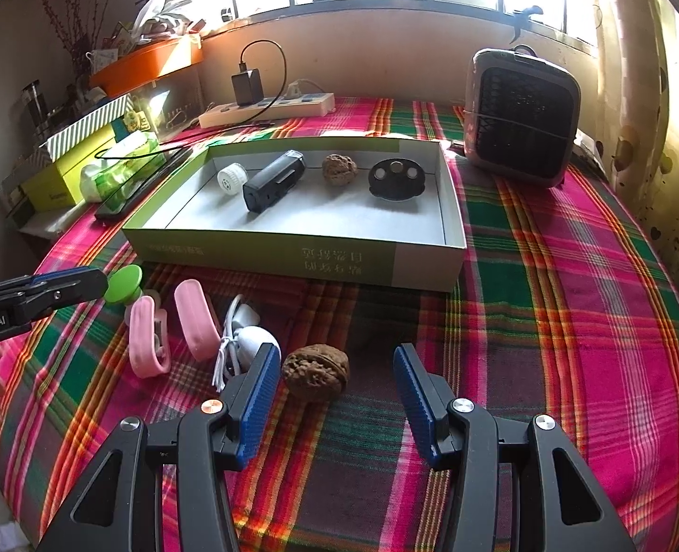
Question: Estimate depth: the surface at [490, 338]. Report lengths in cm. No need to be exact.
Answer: About 14 cm.

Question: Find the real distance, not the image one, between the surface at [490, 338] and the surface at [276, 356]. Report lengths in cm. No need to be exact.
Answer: About 11 cm.

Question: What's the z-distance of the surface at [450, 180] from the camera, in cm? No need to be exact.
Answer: About 19 cm.

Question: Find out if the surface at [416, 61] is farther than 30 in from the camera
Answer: No.

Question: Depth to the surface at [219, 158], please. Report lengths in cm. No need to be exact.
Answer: About 28 cm.

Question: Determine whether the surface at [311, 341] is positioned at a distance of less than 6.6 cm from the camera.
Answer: No.

